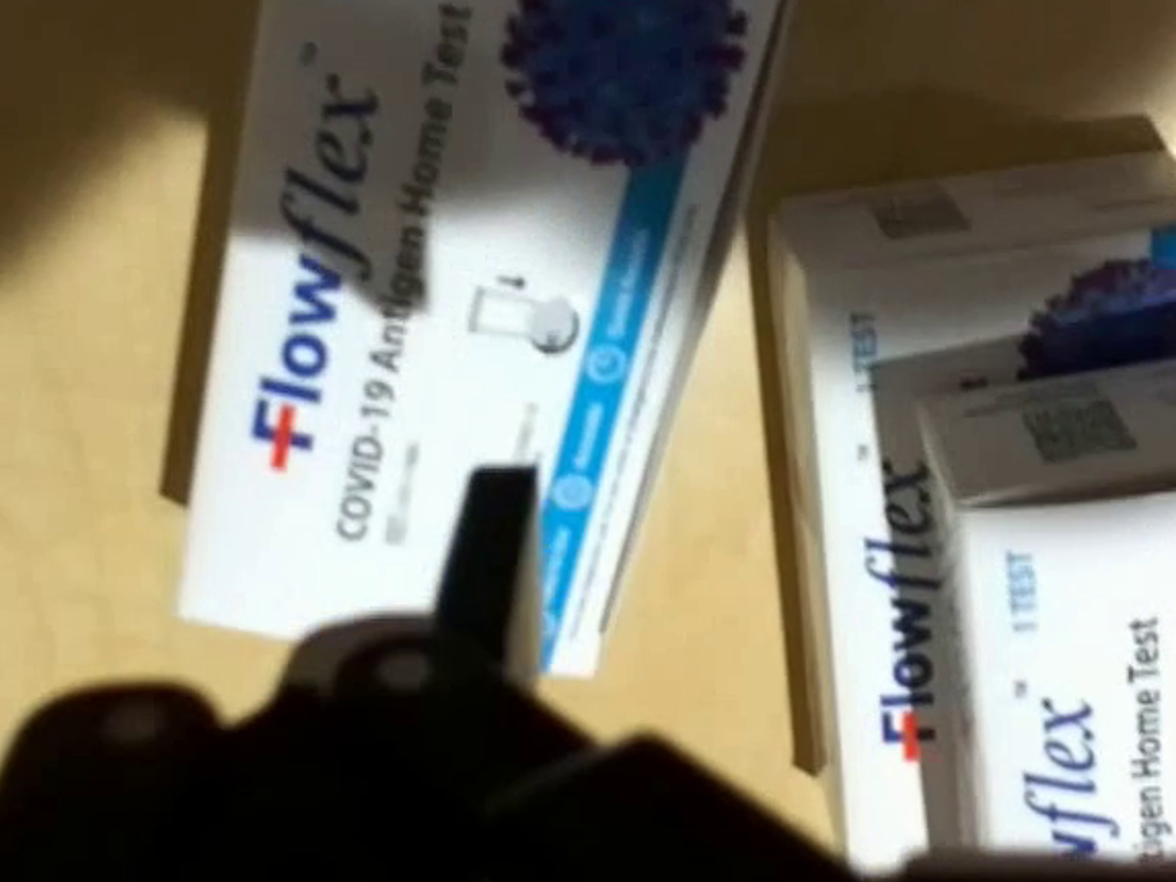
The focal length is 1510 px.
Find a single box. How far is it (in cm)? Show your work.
Pixel: (488, 216)
Opposite edges: (226, 199), (718, 283)
Size in pixels = sqrt((718 - 226)^2 + (283 - 199)^2) = 499 px
Actual size ≈ 6.8 cm
Depth = focal length * actual size / size in pixels = 1510 * 6.8 / 499 = 20.6 cm
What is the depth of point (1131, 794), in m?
0.215
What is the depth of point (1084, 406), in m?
0.213
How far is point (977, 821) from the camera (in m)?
0.223
